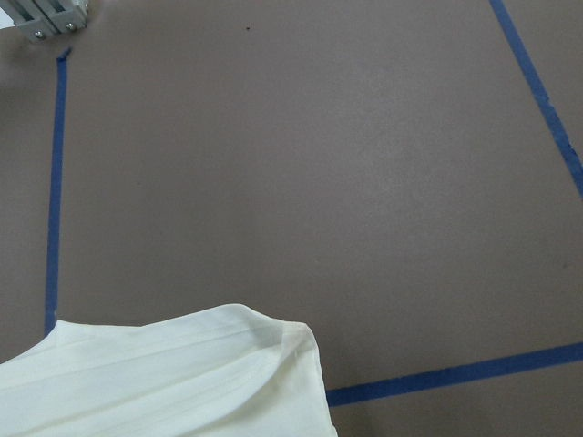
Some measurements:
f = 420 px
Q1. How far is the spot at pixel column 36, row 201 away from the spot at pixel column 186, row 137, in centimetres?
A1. around 13.7 cm

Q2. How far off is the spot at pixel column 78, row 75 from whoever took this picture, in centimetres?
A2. around 40.3 cm

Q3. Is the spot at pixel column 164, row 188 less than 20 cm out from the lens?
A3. nope

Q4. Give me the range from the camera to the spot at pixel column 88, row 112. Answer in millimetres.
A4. around 384 mm

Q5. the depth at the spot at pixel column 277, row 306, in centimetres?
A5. around 29.4 cm

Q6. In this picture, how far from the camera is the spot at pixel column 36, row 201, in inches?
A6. around 14.0 in

